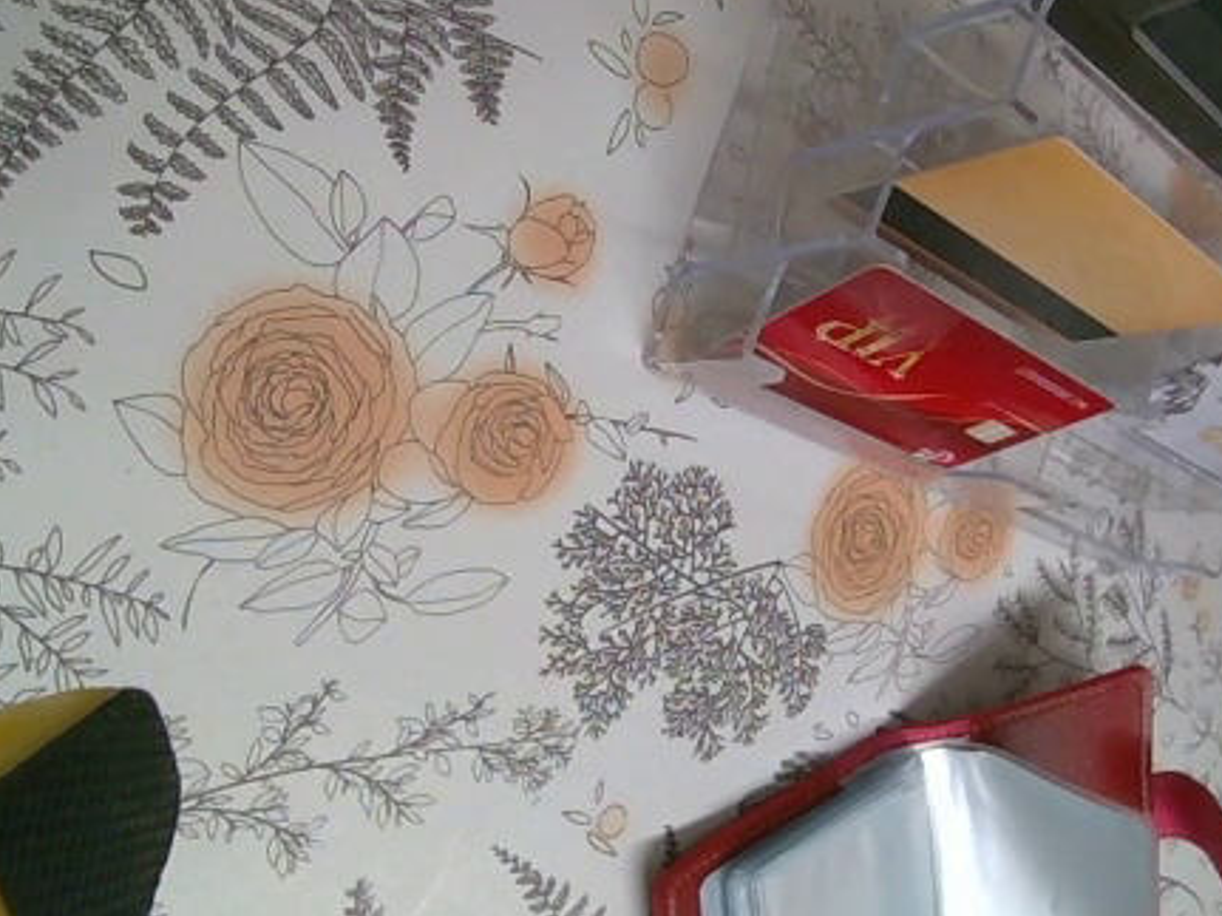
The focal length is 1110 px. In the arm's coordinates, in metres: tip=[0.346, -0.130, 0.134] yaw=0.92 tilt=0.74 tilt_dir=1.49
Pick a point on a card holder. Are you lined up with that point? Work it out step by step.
Card holder: pixel (962, 869)
Spot straight below the gripper: (276, 493)
Gap right in the image ≈ 0.165 m
Gap up in the image ≈ -0.123 m
Image right, in the arm's axes = (cos(yaw), sin(yaw)) = (cos(0.92), sin(0.92)) = (0.606, 0.796)
Image up, in the arm's axes = (-sin(yaw), cos(yaw)) = (-0.796, 0.606)
Move = gap right * image right + gap up * image up = 0.165 * (0.606, 0.796) + (-0.123) * (-0.796, 0.606) = (0.198, 0.057) m
Target = tip + move = (0.346, -0.130) + (0.198, 0.057) = (0.544, -0.073) m
Length of the move = sqrt(0.198^2 + 0.057^2) = 0.206 m
Lined up (within 0.02 m)? 0.206 >= 0.02, so no
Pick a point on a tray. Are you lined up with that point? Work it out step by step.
Tray: pixel (761, 188)
Spot straight below the gripper: (276, 493)
Gap right in the image ≈ 0.098 m
Gap up in the image ≈ 0.052 m
Image right, in the arm's axes = (cos(yaw), sin(yaw)) = (cos(0.92), sin(0.92)) = (0.606, 0.796)
Image up, in the arm's axes = (-sin(yaw), cos(yaw)) = (-0.796, 0.606)
Move = gap right * image right + gap up * image up = 0.098 * (0.606, 0.796) + 0.052 * (-0.796, 0.606) = (0.018, 0.110) m
Target = tip + move = (0.346, -0.130) + (0.018, 0.110) = (0.364, -0.020) m
Length of the move = sqrt(0.018^2 + 0.110^2) = 0.111 m
Lined up (within 0.02 m)? 0.111 >= 0.02, so no
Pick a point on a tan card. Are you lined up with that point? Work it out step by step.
Tan card: pixel (1073, 248)
Spot straight below the gripper: (276, 493)
Gap right in the image ≈ 0.138 m
Gap up in the image ≈ 0.038 m
Image right, in the arm's axes = (cos(yaw), sin(yaw)) = (cos(0.92), sin(0.92)) = (0.606, 0.796)
Image up, in the arm's axes = (-sin(yaw), cos(yaw)) = (-0.796, 0.606)
Move = gap right * image right + gap up * image up = 0.138 * (0.606, 0.796) + 0.038 * (-0.796, 0.606) = (0.053, 0.133) m
Target = tip + move = (0.346, -0.130) + (0.053, 0.133) = (0.399, 0.003) m
Length of the move = sqrt(0.053^2 + 0.133^2) = 0.143 m
Lined up (within 0.02 m)? 0.143 >= 0.02, so no
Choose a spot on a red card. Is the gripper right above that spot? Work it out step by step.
Red card: pixel (931, 372)
Spot straight below the gripper: (276, 493)
Gap right in the image ≈ 0.126 m
Gap up in the image ≈ 0.013 m
Image right, in the arm's axes = (cos(yaw), sin(yaw)) = (cos(0.92), sin(0.92)) = (0.606, 0.796)
Image up, in the arm's axes = (-sin(yaw), cos(yaw)) = (-0.796, 0.606)
Move = gap right * image right + gap up * image up = 0.126 * (0.606, 0.796) + 0.013 * (-0.796, 0.606) = (0.066, 0.108) m
Target = tip + move = (0.346, -0.130) + (0.066, 0.108) = (0.412, -0.022) m
Length of the move = sqrt(0.066^2 + 0.108^2) = 0.127 m
Lined up (within 0.02 m)? 0.127 >= 0.02, so no
